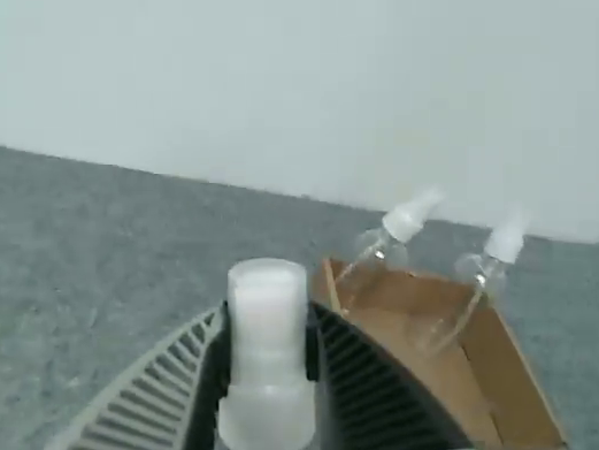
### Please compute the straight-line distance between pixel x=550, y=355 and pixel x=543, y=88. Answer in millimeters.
303 mm or so.

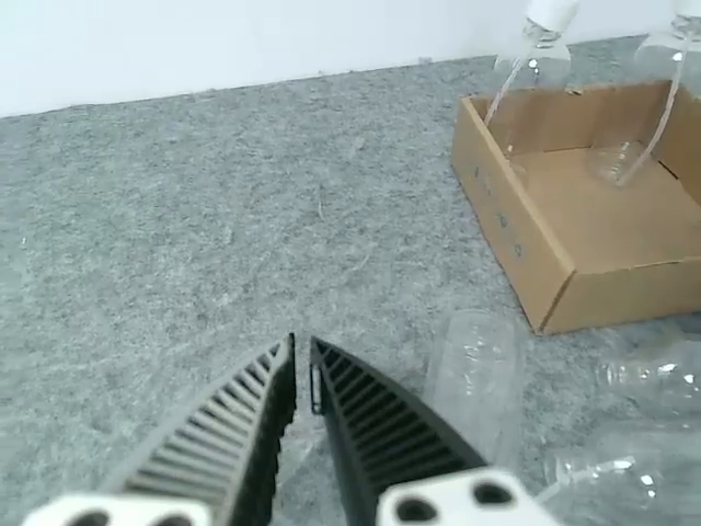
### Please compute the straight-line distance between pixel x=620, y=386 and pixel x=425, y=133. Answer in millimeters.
197 mm or so.

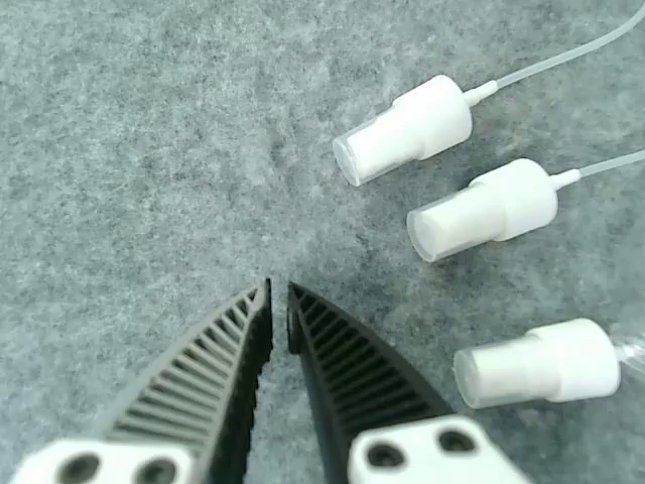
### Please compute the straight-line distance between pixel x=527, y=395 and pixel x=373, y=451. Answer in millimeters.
74 mm or so.

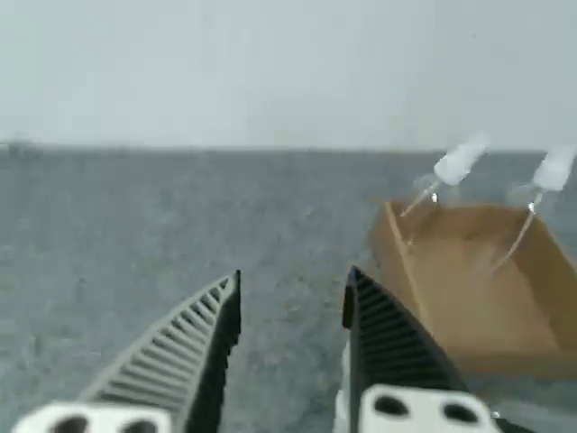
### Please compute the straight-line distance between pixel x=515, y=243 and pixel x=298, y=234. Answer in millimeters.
259 mm or so.

